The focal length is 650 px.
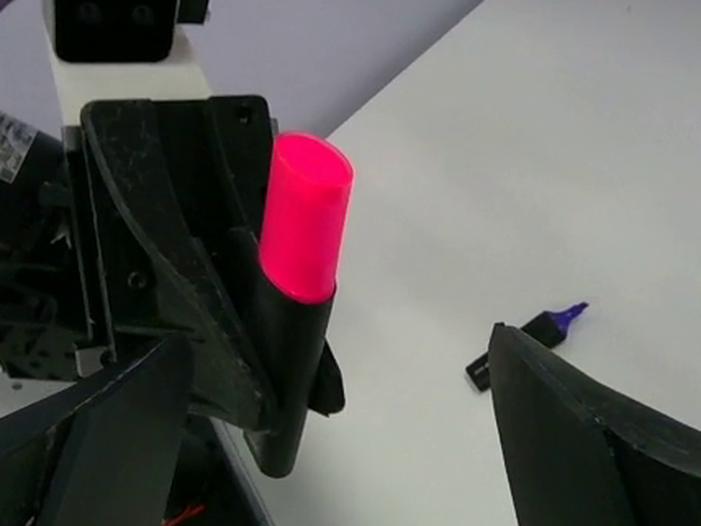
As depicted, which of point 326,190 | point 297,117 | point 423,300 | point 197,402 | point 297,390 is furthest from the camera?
point 297,117

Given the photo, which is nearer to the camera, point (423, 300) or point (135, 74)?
point (135, 74)

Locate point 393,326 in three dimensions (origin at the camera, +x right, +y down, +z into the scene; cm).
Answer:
(3.6, 5.3, 53.8)

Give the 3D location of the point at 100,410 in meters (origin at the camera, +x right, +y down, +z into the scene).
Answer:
(-0.038, 0.022, 0.098)

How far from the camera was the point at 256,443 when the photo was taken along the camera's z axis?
18.5 centimetres

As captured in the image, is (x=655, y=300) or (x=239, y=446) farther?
(x=239, y=446)

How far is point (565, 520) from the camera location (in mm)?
93

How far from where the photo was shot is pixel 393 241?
1.955 ft

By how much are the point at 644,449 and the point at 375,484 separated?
411 millimetres

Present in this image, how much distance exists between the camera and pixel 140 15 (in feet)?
0.744

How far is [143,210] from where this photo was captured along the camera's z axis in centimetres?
19.8

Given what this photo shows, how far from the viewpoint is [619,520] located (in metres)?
0.073

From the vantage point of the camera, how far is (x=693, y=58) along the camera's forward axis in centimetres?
55.1

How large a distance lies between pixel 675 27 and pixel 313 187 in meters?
0.576

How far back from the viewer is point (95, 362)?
0.231 meters

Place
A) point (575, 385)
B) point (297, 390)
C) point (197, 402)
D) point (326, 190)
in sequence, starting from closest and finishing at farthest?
point (575, 385)
point (326, 190)
point (297, 390)
point (197, 402)

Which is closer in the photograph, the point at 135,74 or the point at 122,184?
the point at 122,184

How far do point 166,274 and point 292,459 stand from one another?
6.6 centimetres

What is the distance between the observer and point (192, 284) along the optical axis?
0.612 ft

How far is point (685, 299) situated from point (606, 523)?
1.329ft

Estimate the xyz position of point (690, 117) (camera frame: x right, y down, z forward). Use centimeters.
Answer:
(27.6, -11.8, 51.7)

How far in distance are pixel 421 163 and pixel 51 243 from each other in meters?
0.410

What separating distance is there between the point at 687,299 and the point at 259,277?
367mm
